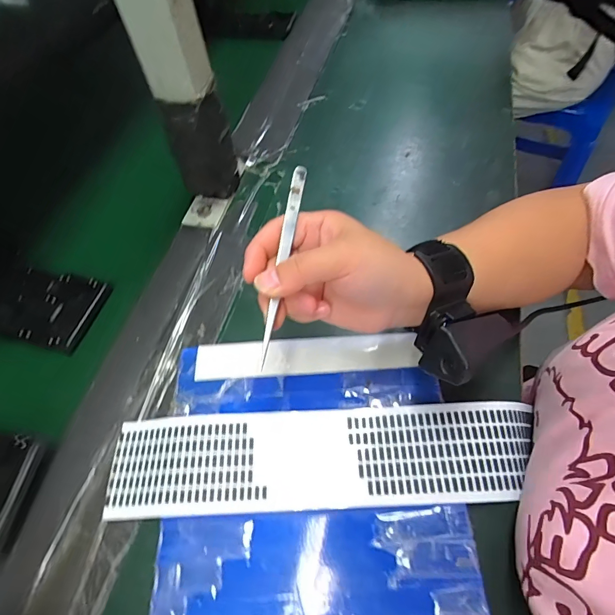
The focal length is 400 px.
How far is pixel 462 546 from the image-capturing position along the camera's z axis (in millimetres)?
250

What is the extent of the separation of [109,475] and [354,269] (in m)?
0.23

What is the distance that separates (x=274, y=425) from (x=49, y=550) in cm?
17.1

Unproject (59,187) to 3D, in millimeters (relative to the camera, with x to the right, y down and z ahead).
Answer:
(-927, -449, 1478)

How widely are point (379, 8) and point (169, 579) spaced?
90.5 cm

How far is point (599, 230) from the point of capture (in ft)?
0.98

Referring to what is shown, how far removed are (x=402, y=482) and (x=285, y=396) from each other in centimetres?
10.4

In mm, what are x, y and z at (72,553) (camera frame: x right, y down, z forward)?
(-159, 166, 267)

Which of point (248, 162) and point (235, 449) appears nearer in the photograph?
point (235, 449)

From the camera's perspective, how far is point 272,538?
0.26 m

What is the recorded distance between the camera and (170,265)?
38.7 cm

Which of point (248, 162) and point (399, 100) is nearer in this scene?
point (248, 162)

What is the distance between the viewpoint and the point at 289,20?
2.146 ft

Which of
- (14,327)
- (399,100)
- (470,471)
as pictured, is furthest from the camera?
(399,100)

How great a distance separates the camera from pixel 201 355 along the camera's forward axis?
33.4cm

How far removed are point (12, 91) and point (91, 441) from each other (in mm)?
1416

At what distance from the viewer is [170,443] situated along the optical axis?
29.3 centimetres

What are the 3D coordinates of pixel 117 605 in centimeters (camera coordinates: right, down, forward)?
(-12.0, 18.8, 24.9)

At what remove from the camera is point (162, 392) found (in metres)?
0.33

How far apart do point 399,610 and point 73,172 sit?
1.72m

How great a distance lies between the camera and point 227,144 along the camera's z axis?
1.314 ft

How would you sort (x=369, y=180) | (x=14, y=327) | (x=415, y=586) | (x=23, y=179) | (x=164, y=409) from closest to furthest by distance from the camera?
(x=415, y=586)
(x=164, y=409)
(x=14, y=327)
(x=369, y=180)
(x=23, y=179)

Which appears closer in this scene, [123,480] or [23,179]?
[123,480]
